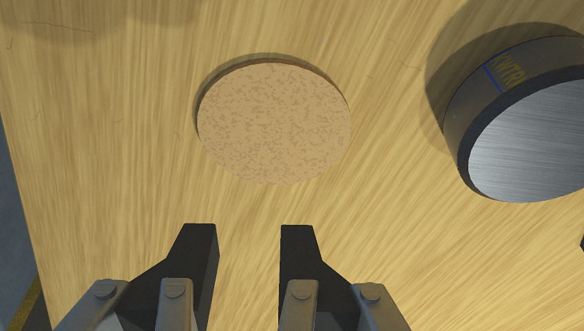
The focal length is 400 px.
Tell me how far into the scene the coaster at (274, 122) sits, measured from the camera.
The photo places the coaster at (274, 122) at a depth of 218 millimeters.
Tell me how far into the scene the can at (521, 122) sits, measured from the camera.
The photo places the can at (521, 122) at a depth of 178 millimeters.
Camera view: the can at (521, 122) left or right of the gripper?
Compared with the jaws, the can at (521, 122) is off to the right.
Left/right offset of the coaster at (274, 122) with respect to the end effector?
Relative to the jaws, the side-to-side position of the coaster at (274, 122) is 2 millimeters right.
